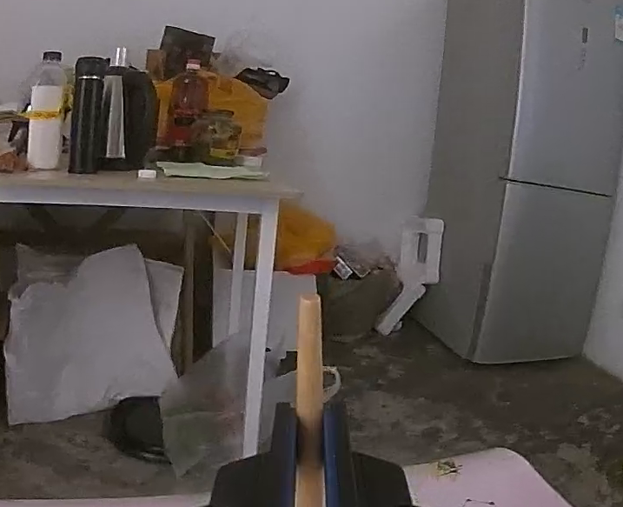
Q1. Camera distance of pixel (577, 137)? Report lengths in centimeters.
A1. 184.0 cm.

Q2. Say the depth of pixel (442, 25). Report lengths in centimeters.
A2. The camera is 222.6 cm from pixel (442, 25).

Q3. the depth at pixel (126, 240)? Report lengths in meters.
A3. That's 1.737 m.

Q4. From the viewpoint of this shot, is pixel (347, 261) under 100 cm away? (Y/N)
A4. N.

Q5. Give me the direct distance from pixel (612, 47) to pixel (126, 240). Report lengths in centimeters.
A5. About 199.0 cm apart.

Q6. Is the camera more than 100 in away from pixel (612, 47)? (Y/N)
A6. N.

